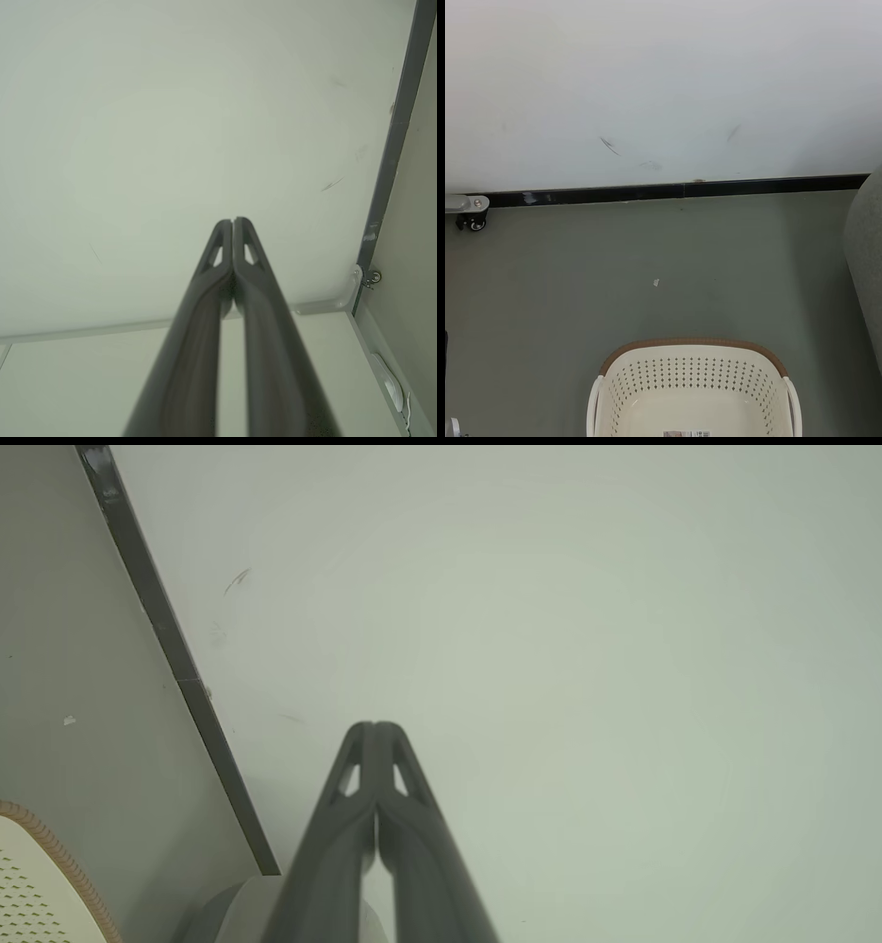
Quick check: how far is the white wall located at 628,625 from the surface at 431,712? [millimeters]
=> 329 mm
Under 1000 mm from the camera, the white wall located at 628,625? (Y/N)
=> Y
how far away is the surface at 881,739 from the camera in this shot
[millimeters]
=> 791 mm
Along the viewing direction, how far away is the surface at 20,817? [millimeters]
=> 308 mm
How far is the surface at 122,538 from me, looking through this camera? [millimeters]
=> 613 mm
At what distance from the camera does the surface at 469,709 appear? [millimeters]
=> 788 mm
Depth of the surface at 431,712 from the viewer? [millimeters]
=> 790 mm
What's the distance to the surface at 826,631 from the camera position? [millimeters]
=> 713 mm
